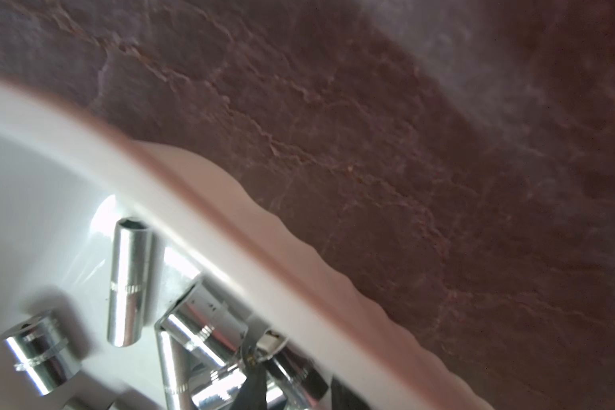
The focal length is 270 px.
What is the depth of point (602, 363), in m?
0.11
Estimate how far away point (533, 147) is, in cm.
9.0
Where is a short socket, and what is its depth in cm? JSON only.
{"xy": [34, 341], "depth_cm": 10.4}
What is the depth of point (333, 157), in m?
0.09
